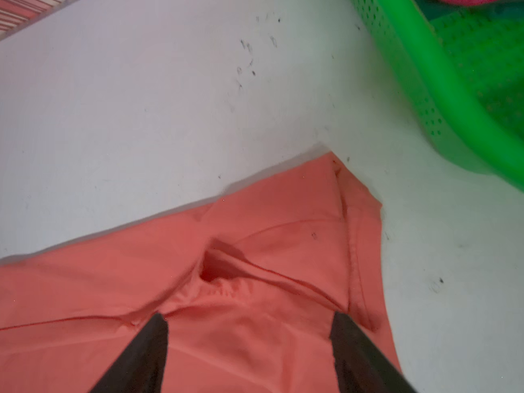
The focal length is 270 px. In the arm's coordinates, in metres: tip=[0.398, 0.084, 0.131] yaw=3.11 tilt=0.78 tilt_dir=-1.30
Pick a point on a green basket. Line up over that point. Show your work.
Green basket: at (493, 144)
Spot straight below the gripper: (285, 291)
Offset right in the image ~ 0.095 m
Offset up in the image ~ 0.061 m
Image right, in the arm's axes = (cos(yaw), sin(yaw)) = (cos(3.11), sin(3.11)) = (-1.000, 0.032)
Image up, in the arm's axes = (-sin(yaw), cos(yaw)) = (-0.032, -1.000)
Move = offset right * image right + offset up * image up = 0.095 * (-1.000, 0.032) + 0.061 * (-0.032, -1.000) = (-0.097, -0.058) m
Target = tip + move = (0.398, 0.084) + (-0.097, -0.058) = (0.301, 0.026) m
Length of the move = sqrt((-0.097)**2 + (-0.058)**2) = 0.113 m
Lined up before the move (within 0.02 m)? 0.113 >= 0.02, so no
